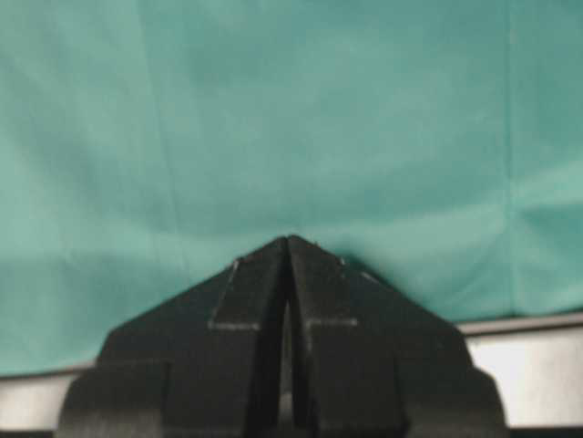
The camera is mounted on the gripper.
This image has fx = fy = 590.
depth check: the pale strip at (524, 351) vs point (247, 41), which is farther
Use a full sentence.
Of the pale strip at (524, 351) and point (247, 41), the more distant from the viewpoint is the pale strip at (524, 351).
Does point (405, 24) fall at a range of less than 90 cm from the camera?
yes
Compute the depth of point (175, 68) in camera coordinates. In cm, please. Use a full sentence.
The camera is separated from point (175, 68) by 40 cm.
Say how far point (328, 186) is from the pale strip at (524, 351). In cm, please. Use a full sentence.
The distance of point (328, 186) from the pale strip at (524, 351) is about 20 cm.
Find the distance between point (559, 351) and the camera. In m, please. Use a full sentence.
From the lens, point (559, 351) is about 0.46 m away.
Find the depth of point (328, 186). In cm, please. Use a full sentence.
The estimated depth of point (328, 186) from the camera is 43 cm.
